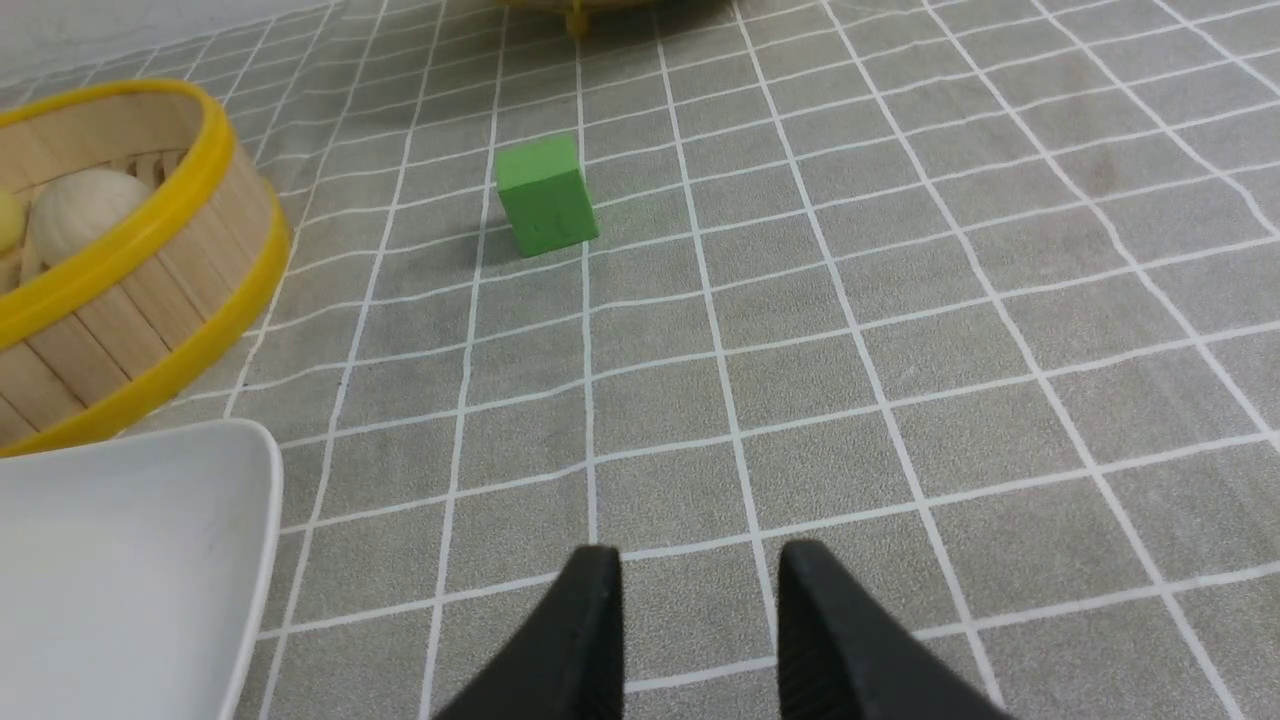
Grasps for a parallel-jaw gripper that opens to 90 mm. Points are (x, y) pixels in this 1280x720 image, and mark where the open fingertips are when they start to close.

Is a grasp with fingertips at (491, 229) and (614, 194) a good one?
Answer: Yes

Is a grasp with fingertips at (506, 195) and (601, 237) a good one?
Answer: Yes

